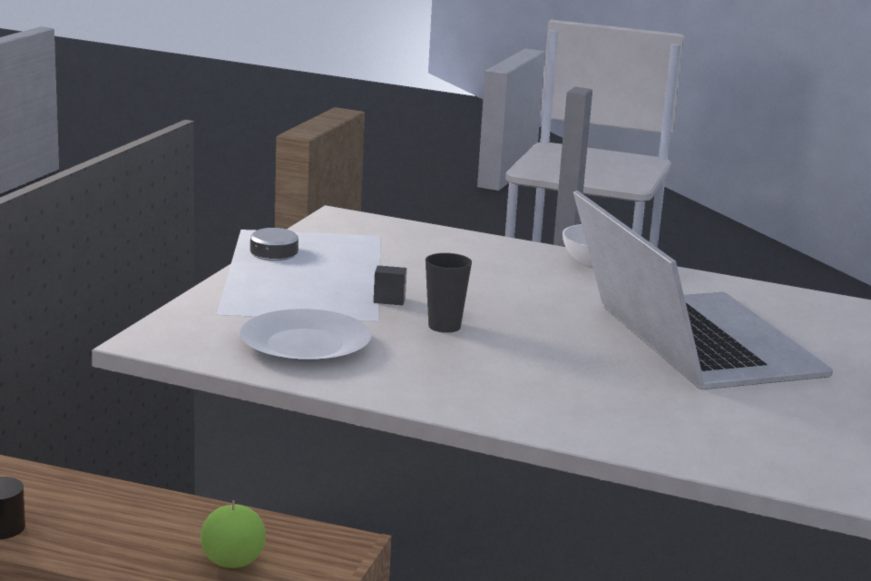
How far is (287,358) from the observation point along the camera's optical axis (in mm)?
2251

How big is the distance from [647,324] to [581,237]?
1.513 ft

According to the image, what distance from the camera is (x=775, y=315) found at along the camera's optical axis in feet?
8.340

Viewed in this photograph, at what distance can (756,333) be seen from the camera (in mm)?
2428

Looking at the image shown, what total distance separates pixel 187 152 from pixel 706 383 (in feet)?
4.158

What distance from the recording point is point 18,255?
2.550 m

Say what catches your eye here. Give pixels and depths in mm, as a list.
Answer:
- laptop [663, 319]: 2265 mm
- cup [446, 290]: 2357 mm

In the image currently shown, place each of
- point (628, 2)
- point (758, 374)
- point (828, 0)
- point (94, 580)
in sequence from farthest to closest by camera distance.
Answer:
point (628, 2) > point (828, 0) > point (758, 374) > point (94, 580)

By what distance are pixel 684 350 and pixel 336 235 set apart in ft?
2.675

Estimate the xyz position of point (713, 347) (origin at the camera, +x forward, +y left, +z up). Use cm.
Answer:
(236.1, -43.3, -8.8)

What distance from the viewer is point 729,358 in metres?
2.324

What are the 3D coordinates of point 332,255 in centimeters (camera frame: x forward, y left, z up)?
(269.9, 18.3, 6.2)

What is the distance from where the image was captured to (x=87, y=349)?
2.809 m

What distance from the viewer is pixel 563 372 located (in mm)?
2270

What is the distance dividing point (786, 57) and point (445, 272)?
3334 millimetres

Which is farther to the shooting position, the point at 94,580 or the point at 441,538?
the point at 441,538

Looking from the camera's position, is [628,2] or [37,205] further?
[628,2]

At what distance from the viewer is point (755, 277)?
511.8 cm
